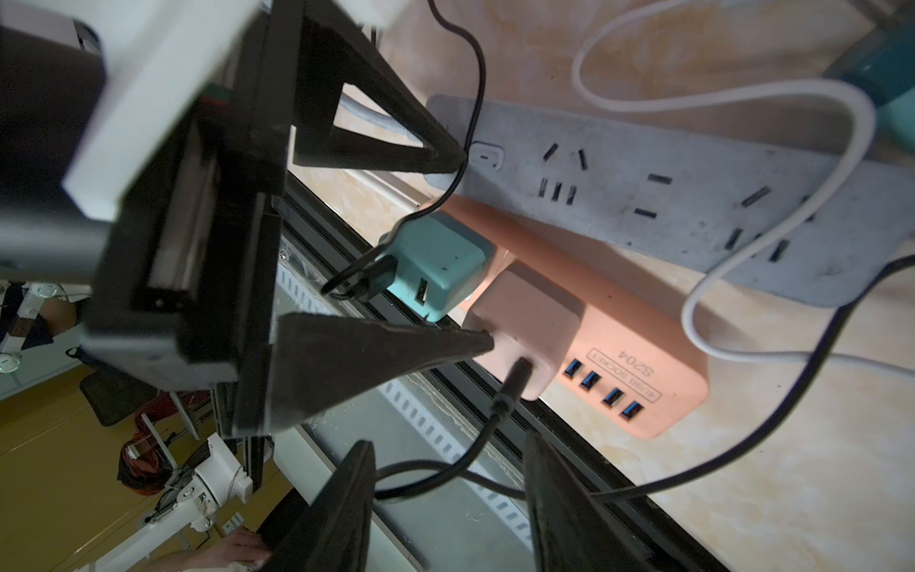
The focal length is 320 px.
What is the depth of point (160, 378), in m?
0.07
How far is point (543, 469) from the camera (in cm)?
8.4
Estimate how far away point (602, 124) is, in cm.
12.5
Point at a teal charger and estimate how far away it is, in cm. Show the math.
Pixel: (443, 255)
Opposite edges: (406, 304), (462, 225)
Span in pixels = sqrt((462 - 406)^2 + (304 - 225)^2) = 97 px
Actual span ≈ 4.7 cm
Depth = focal length * actual span / span in pixels = 320 * 4.7 / 97 = 15.5 cm
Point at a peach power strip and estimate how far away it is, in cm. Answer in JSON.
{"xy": [634, 366], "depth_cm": 15.0}
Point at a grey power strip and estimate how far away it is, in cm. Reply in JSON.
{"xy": [675, 195], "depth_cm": 12.0}
